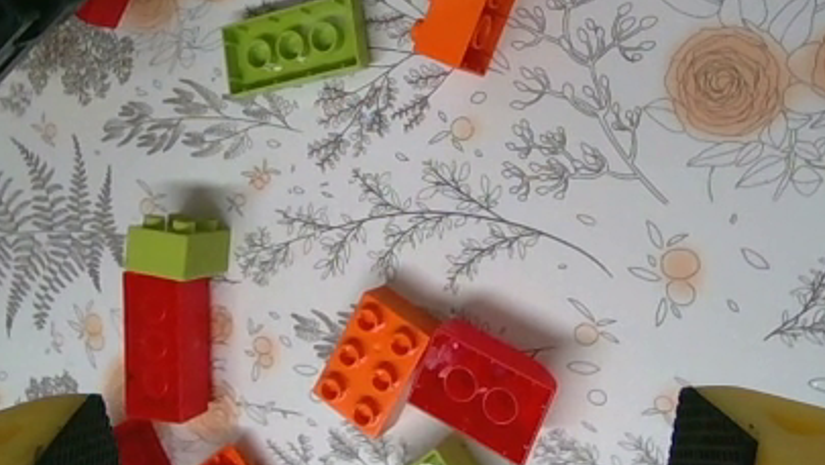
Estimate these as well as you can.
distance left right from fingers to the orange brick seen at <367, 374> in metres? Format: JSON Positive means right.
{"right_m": -0.007}
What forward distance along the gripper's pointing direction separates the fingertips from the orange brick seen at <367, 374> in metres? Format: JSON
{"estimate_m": 0.167}
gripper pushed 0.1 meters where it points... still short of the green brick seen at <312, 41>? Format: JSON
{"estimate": true}
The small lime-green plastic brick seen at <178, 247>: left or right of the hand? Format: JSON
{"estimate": "left"}
